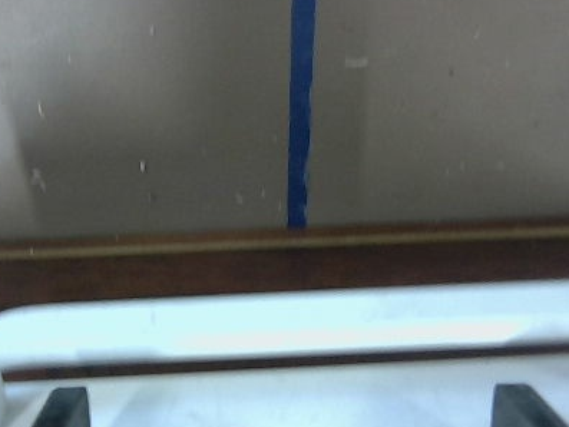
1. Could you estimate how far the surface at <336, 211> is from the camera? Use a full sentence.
The photo places the surface at <336, 211> at a depth of 32.6 cm.
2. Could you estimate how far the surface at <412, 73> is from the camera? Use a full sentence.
The photo places the surface at <412, 73> at a depth of 29.3 cm.
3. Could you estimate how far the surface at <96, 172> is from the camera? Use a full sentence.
The photo places the surface at <96, 172> at a depth of 31.0 cm.
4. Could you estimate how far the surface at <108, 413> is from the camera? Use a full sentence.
The photo places the surface at <108, 413> at a depth of 20.4 cm.
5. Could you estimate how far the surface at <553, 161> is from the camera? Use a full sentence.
The photo places the surface at <553, 161> at a depth of 31.7 cm.
